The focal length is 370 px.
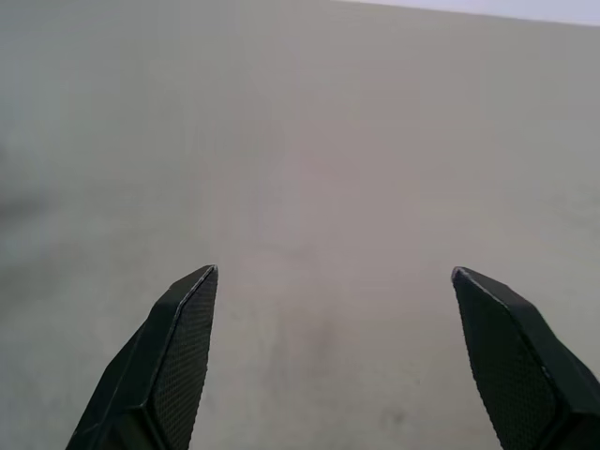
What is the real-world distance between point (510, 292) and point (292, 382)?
97mm

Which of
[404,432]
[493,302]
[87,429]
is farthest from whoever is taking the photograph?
[404,432]

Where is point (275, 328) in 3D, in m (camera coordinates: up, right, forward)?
(-0.049, -0.010, 0.173)

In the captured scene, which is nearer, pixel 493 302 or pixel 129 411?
pixel 129 411

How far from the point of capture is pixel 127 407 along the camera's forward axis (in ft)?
0.197

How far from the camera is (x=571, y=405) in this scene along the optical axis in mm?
60

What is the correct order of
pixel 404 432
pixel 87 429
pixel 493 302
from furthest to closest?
pixel 404 432, pixel 493 302, pixel 87 429

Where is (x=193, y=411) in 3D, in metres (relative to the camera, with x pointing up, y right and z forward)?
(-0.040, -0.022, 0.078)

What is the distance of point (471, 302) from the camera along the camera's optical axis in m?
0.091

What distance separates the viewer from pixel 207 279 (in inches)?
3.76

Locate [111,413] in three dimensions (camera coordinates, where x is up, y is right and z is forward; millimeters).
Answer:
(-31, -30, 59)

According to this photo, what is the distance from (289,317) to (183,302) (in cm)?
10.2

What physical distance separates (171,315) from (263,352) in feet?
0.316

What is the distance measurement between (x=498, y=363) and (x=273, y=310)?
4.56 inches

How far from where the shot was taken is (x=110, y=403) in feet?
0.201

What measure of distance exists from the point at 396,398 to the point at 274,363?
52 mm

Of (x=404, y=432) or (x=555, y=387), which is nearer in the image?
(x=555, y=387)

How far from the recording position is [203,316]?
0.294 feet

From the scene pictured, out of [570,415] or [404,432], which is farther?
[404,432]

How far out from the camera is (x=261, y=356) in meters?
0.162

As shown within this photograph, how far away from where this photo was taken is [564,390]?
0.203 feet

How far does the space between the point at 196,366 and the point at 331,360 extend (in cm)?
8.8

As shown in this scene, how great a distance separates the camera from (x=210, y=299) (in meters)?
0.096
